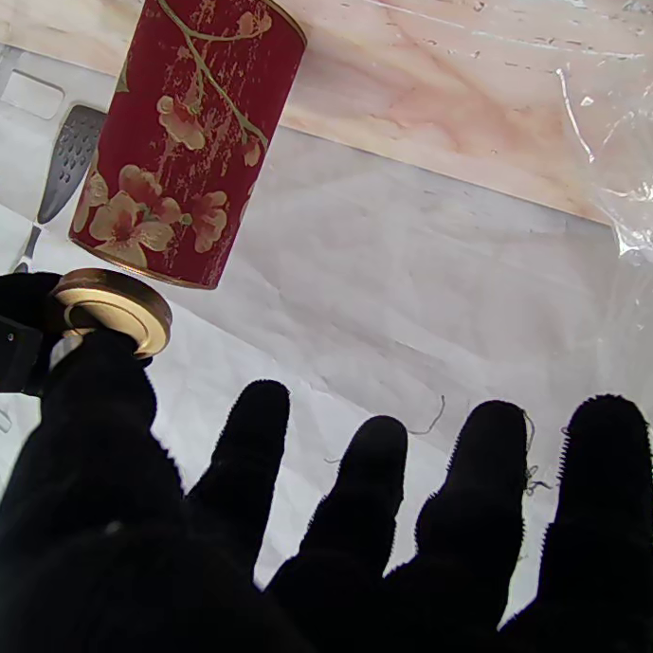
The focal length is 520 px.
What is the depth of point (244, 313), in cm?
56.5
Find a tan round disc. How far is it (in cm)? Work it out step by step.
Location: (101, 294)
Edge pixels: (54, 290), (170, 327)
Size in the image = √((170 - 54)² + (327 - 290)²) = 122 px
Actual size ≈ 8.2 cm
Depth = focal length · actual size / size in the image = 520 · 8.2 / 122 = 35.0 cm
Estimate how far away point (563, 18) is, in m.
0.206
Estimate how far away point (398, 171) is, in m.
0.527
